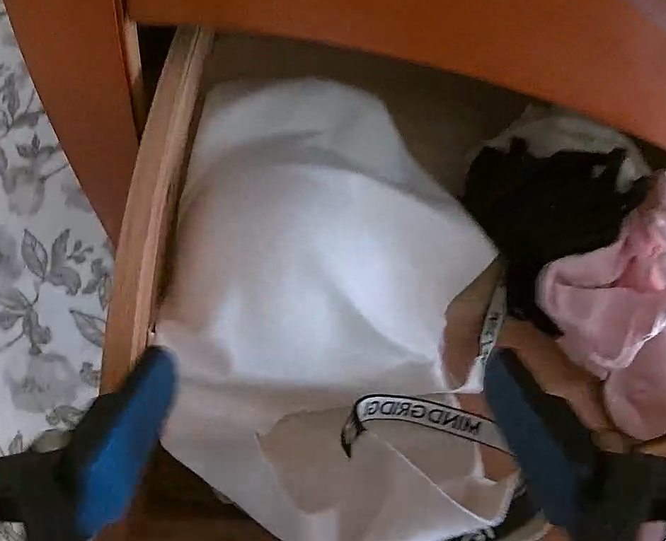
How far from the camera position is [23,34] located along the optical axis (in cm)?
10.8

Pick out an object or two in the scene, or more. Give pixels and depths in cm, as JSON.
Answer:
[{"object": "open drawer", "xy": [158, 202], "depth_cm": 14.3}]

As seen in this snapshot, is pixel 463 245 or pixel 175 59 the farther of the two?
pixel 463 245

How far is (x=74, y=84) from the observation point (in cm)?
13.8

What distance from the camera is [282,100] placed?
19.9 centimetres

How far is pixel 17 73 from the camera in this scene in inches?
14.40

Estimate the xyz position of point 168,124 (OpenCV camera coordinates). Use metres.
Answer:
(-0.063, -0.055, 0.150)

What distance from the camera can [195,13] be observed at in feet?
0.388

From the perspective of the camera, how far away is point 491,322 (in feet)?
0.724

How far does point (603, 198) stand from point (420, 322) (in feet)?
0.378

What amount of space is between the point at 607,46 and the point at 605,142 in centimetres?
9.2

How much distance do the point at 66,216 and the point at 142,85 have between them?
0.255 meters

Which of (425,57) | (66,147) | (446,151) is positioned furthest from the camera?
(446,151)

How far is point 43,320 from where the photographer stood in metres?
0.313

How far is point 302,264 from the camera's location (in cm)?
15.8

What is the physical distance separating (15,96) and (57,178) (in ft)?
0.448

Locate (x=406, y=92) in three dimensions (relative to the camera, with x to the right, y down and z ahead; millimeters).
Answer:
(48, -113, 258)

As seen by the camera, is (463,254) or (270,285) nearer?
(270,285)
